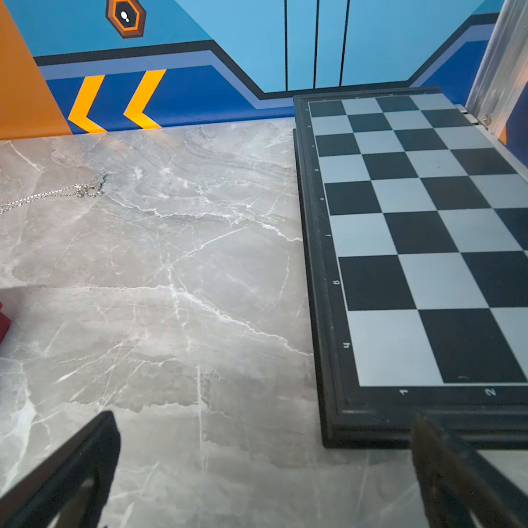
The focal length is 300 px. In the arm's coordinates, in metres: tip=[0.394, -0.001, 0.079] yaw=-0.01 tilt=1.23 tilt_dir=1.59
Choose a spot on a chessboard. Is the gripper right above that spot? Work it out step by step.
Chessboard: pixel (476, 321)
Spot straight below the gripper: (275, 472)
Error right in the image ≈ 0.101 m
Error up in the image ≈ 0.051 m
Image right, in the arm's axes = (cos(yaw), sin(yaw)) = (cos(-0.01), sin(-0.01)) = (1.000, -0.010)
Image up, in the arm's axes = (-sin(yaw), cos(yaw)) = (0.010, 1.000)
Move = error right × image right + error up × image up = 0.101 × (1.000, -0.010) + 0.051 × (0.010, 1.000) = (0.102, 0.050) m
New position = tip + move = (0.394, -0.001) + (0.102, 0.050) = (0.496, 0.049) m
Distance to move = √(0.102² + 0.050²) = 0.114 m
Lined up (within 0.02 m)? 0.114 ≥ 0.02, so no
